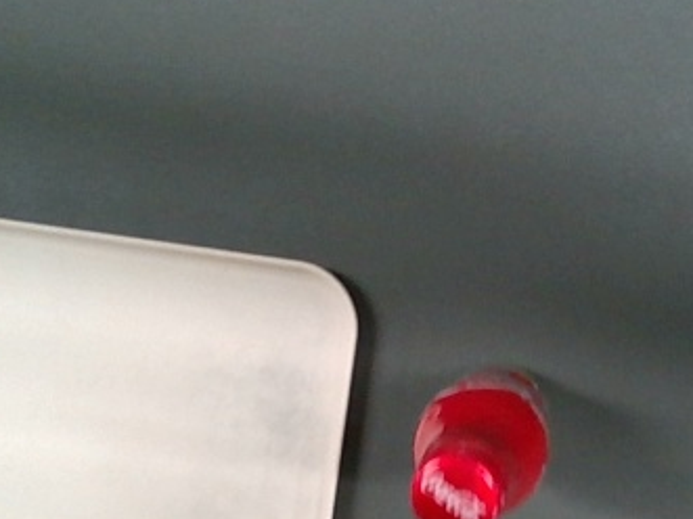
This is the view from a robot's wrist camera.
Operator: Check: the point at <400, 105> nearer than 31 cm to camera?
Robot: No.
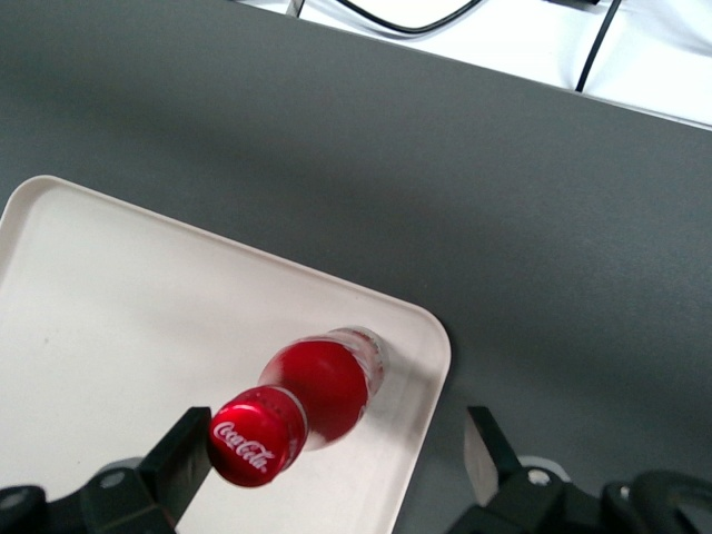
Operator: Check: the point at <243, 217> nearer than 20 cm to camera?
Robot: No.
